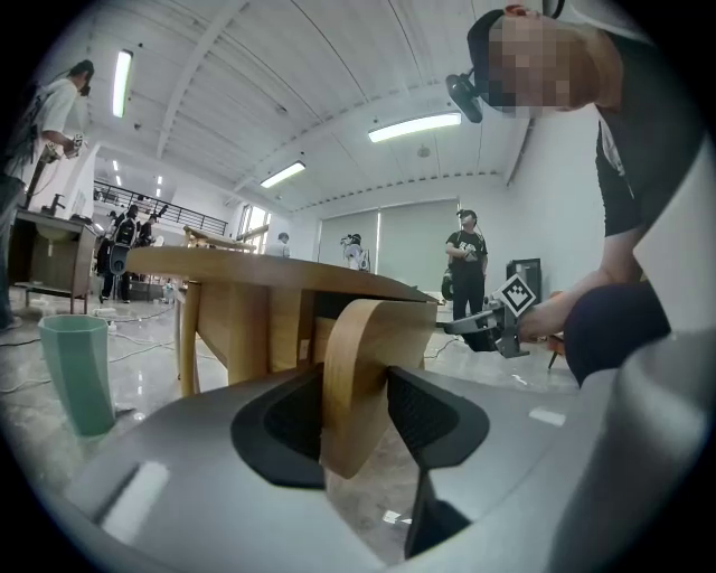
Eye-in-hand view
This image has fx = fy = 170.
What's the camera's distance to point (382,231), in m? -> 3.766 meters, roughly.
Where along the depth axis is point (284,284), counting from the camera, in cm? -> 8.7 centimeters or so.
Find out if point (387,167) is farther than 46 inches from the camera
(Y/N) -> Y
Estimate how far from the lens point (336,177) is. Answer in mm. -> That's 3268 millimeters.
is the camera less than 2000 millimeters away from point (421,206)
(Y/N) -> N
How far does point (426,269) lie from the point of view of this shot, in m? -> It's about 3.208 meters away.
